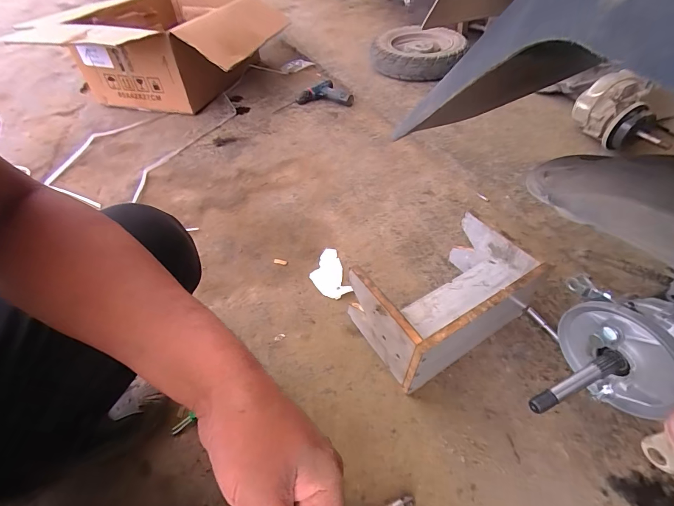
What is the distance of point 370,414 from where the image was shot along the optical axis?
0.561 metres

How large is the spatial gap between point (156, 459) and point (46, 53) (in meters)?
2.154

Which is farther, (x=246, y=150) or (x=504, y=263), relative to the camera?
(x=246, y=150)

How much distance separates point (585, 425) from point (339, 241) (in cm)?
58.6

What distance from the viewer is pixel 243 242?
32.67 inches

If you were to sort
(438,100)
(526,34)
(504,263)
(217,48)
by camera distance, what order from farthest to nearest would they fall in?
(217,48) → (504,263) → (438,100) → (526,34)

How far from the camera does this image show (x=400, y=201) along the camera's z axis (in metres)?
0.940

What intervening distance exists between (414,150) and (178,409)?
0.981 m

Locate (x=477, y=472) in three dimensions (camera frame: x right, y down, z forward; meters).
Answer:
(0.214, 0.334, 0.504)

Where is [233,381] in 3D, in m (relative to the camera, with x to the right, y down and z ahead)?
(-0.067, 0.083, 0.214)

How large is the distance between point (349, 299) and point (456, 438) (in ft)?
1.026

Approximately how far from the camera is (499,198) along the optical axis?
0.919m

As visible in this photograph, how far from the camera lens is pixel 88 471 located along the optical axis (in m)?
0.503

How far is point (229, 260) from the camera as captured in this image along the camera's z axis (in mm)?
785

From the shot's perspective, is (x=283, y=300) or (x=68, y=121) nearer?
(x=283, y=300)

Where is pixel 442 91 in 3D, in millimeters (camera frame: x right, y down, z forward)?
(101, -155, 319)

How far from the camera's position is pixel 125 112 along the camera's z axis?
1.343 metres

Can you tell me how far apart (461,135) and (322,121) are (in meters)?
0.508

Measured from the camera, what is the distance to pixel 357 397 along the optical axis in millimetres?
579

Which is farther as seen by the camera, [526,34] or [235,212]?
[235,212]

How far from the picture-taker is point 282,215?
89.4cm

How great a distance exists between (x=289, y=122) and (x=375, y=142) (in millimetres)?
345

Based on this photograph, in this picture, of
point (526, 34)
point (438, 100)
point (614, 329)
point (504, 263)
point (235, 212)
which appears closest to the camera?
point (526, 34)
